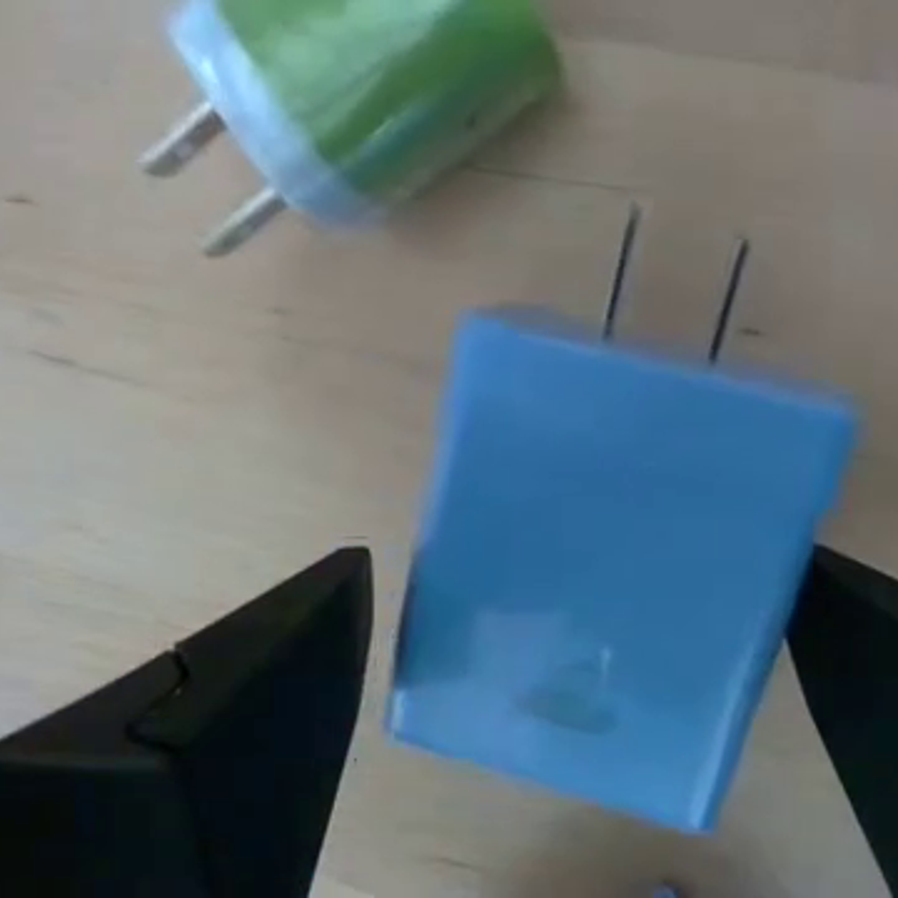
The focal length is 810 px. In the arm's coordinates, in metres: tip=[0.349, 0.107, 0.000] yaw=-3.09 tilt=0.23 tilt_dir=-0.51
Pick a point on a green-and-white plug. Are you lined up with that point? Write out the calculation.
Green-and-white plug: at (377, 91)
Spot straight below the gripper: (589, 581)
Gap right in the image ≈ -0.022 m
Gap up in the image ≈ 0.060 m
Image right, in the arm's axes = (cos(yaw), sin(yaw)) = (cos(-3.09), sin(-3.09)) = (-0.999, -0.052)
Image up, in the arm's axes = (-sin(yaw), cos(yaw)) = (0.052, -0.999)
Move = gap right * image right + gap up * image up = -0.022 * (-0.999, -0.052) + 0.060 * (0.052, -0.999) = (0.025, -0.059) m
New position = tip + move = (0.349, 0.107) + (0.025, -0.059) = (0.374, 0.048) m
Distance to move = sqrt(0.025^2 + (-0.059)^2) = 0.064 m
Lined up (within 0.02 m)? 0.064 >= 0.02, so no
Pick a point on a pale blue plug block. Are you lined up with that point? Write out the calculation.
Pale blue plug block: at (627, 462)
Spot straight below the gripper: (589, 581)
Gap right in the image ≈ 0.005 m
Gap up in the image ≈ 0.022 m
Image right, in the arm's axes = (cos(yaw), sin(yaw)) = (cos(-3.09), sin(-3.09)) = (-0.999, -0.052)
Image up, in the arm's axes = (-sin(yaw), cos(yaw)) = (0.052, -0.999)
Move = gap right * image right + gap up * image up = 0.005 * (-0.999, -0.052) + 0.022 * (0.052, -0.999) = (-0.004, -0.022) m
New position = tip + move = (0.349, 0.107) + (-0.004, -0.022) = (0.345, 0.085) m
Distance to move = sqrt((-0.004)^2 + (-0.022)^2) = 0.022 m
Lined up (within 0.02 m)? 0.022 >= 0.02, so no
